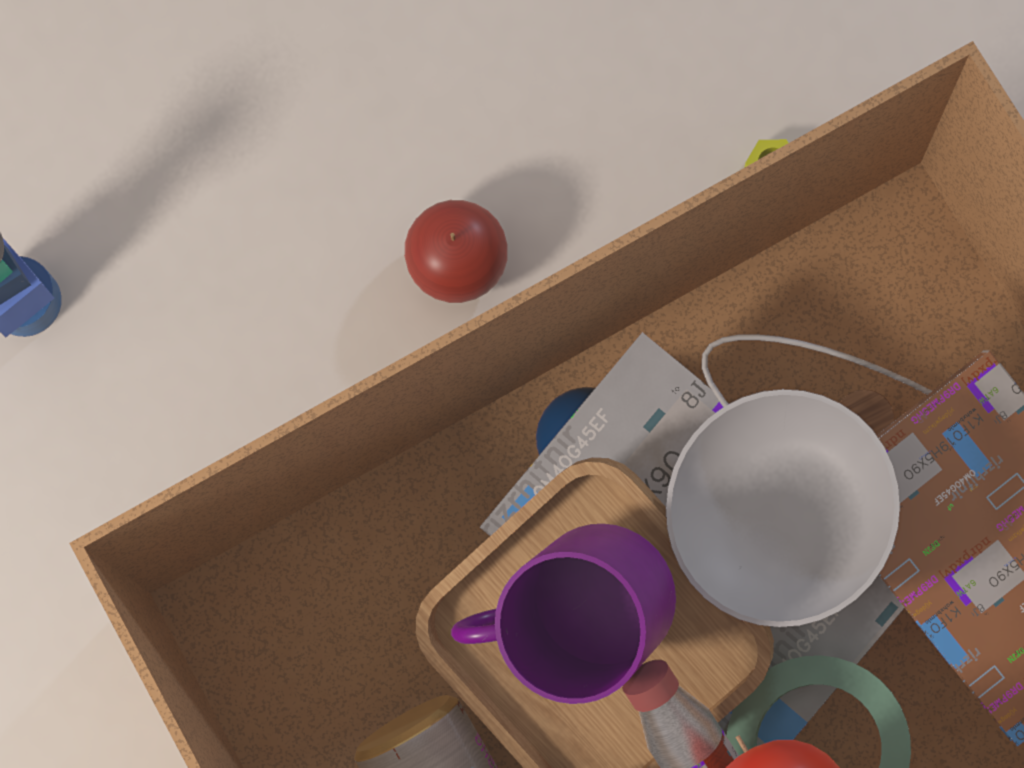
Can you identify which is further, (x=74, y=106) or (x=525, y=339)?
(x=74, y=106)

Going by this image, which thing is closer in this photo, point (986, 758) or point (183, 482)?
point (183, 482)

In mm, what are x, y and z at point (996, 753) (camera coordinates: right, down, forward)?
(310, 236, 1571)

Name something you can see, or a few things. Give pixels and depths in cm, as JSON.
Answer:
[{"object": "bowl", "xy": [782, 508], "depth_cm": 146.1}]

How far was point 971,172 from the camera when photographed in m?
1.558

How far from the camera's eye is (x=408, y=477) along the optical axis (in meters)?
1.620

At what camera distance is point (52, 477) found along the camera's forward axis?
163.0 cm

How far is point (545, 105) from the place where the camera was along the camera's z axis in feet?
5.487

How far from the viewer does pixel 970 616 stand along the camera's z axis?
147.0 centimetres

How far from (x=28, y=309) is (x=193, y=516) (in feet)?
0.741

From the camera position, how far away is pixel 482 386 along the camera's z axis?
5.142 feet

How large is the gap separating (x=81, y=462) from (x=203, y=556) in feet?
0.368

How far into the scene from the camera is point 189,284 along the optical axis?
5.429ft

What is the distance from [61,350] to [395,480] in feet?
0.797

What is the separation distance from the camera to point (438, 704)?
1519 mm

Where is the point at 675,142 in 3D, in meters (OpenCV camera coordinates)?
(0.111, -0.163, 1.664)

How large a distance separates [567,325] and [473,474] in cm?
14.1

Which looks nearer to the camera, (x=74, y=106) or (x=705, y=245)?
(x=705, y=245)
